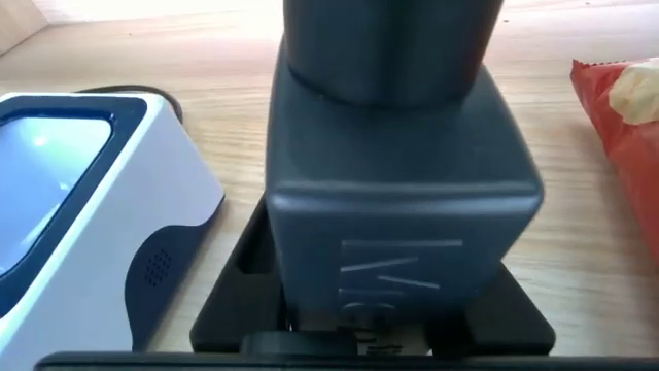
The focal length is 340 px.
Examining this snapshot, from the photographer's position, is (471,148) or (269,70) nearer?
(471,148)

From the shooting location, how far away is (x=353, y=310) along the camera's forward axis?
72 millimetres

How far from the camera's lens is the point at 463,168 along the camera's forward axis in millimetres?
50

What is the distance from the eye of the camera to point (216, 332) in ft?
0.225

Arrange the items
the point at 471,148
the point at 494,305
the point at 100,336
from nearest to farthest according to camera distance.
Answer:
1. the point at 471,148
2. the point at 494,305
3. the point at 100,336

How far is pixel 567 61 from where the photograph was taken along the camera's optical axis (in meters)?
0.257

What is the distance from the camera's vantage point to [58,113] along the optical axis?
0.139 metres

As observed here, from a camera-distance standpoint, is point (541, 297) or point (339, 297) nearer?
point (339, 297)

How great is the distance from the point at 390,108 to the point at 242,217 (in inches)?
5.35

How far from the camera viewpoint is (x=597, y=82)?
17.0cm

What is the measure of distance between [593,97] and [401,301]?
17.5 centimetres

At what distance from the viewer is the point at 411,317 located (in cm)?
7.4

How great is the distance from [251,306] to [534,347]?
0.059 m

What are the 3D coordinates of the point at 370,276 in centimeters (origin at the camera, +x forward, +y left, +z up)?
(6.2, -0.8, -1.7)

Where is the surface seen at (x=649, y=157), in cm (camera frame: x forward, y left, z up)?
(13.9, -13.4, 1.2)

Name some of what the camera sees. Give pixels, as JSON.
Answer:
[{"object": "scanner", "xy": [72, 206]}]

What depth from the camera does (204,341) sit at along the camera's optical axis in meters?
0.066
